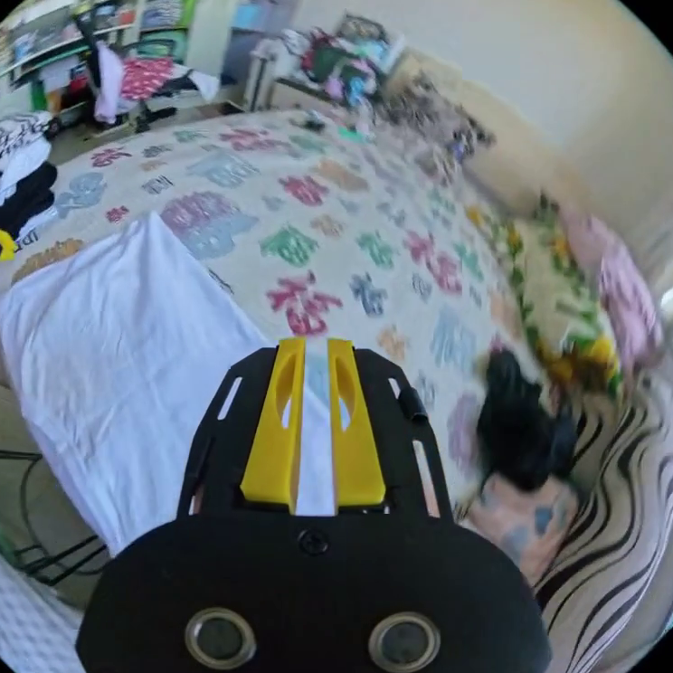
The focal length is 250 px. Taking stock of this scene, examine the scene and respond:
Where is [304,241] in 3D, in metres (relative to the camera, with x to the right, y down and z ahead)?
(-0.061, -0.184, 0.473)

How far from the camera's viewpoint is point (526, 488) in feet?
1.124

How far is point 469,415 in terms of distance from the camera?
1.475 ft

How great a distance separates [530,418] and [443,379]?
0.197 meters

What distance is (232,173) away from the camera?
0.501m

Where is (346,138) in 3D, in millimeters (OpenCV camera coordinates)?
(59, -852, 915)

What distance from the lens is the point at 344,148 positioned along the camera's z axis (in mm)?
828

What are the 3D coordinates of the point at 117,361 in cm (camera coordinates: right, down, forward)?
(-27.9, 2.9, 24.9)

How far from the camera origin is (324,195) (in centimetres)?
58.8

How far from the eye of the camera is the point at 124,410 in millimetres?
230

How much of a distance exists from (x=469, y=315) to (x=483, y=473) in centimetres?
37.4

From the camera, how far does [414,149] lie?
1.060m

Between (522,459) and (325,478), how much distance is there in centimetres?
36.4

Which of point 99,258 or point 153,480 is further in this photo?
point 99,258

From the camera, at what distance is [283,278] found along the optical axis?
0.411 metres

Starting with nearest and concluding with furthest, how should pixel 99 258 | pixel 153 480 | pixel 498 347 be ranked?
pixel 153 480 < pixel 99 258 < pixel 498 347

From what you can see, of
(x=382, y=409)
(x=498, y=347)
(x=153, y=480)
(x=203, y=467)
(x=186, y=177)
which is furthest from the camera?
(x=498, y=347)

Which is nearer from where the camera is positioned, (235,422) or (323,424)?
(235,422)

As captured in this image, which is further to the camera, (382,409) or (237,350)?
(237,350)

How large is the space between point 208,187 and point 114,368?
1.362ft

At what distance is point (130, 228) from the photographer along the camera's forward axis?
0.337 meters

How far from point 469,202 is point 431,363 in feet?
3.618

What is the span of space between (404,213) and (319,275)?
1.490 feet
